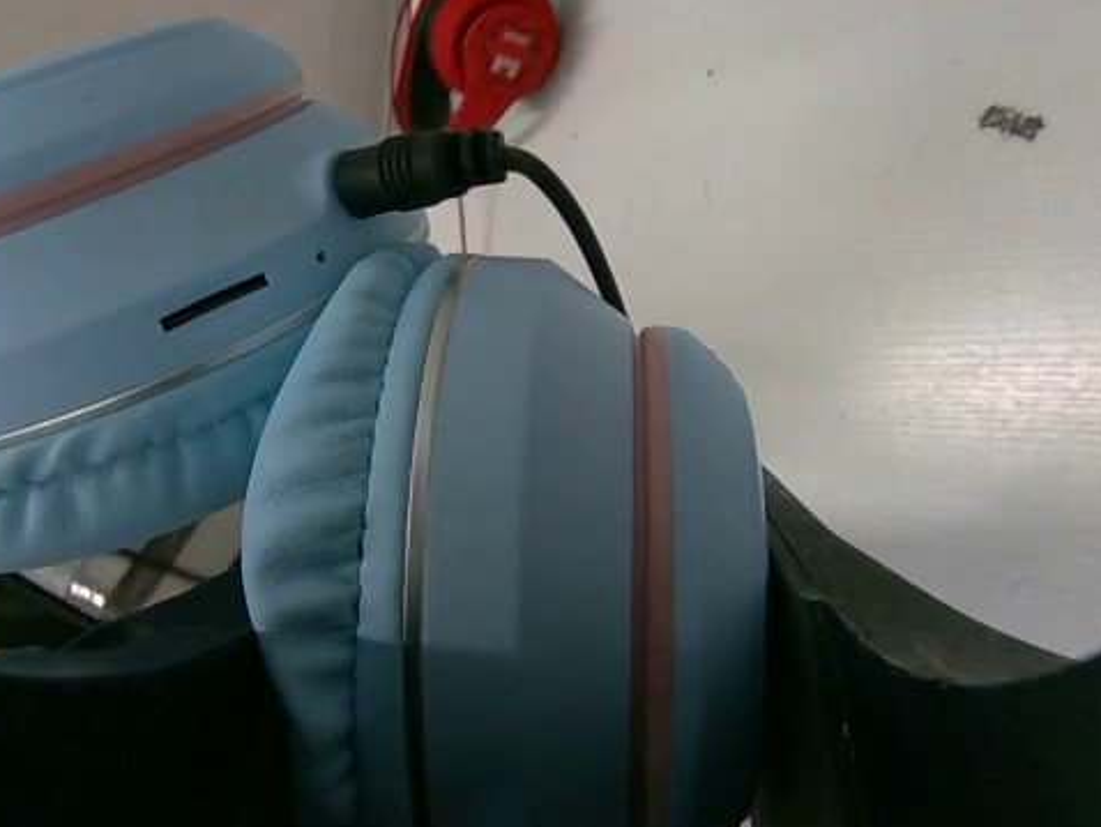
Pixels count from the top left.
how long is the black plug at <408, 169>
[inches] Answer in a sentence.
Taking its longest dimension, the black plug at <408, 169> measures about 0.9 inches.

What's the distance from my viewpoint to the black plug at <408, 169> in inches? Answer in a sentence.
The z-distance from the camera to the black plug at <408, 169> is 4.5 inches.

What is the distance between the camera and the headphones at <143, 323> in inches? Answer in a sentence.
The estimated depth of the headphones at <143, 323> from the camera is 4.1 inches.

